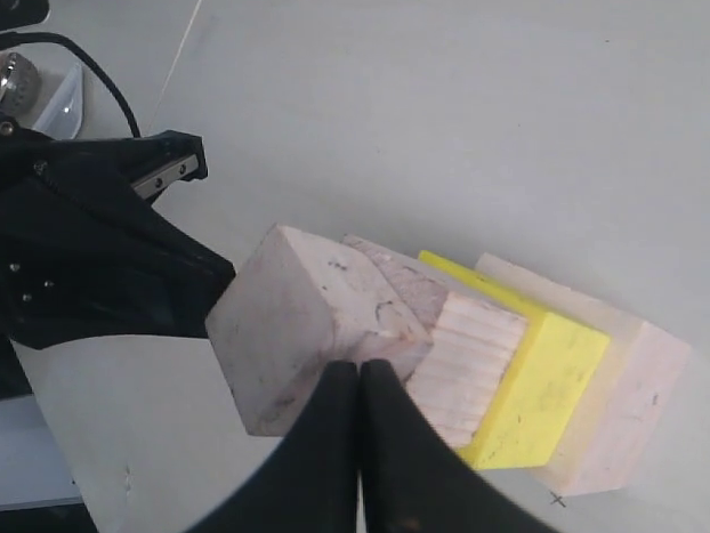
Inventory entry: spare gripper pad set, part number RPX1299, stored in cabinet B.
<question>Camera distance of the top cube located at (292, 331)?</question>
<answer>roughly 13.3 cm</answer>
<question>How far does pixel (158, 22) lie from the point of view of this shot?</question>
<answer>roughly 84.7 cm</answer>
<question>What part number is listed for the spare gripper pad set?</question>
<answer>The part number listed is RPX1299.</answer>
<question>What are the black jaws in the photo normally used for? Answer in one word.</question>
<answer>Gripping</answer>
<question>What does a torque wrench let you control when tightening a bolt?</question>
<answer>How much torque is applied</answer>
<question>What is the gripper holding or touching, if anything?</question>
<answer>A pale pinkish block</answer>
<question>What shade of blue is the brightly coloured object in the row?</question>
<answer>It's yellow, not blue.</answer>
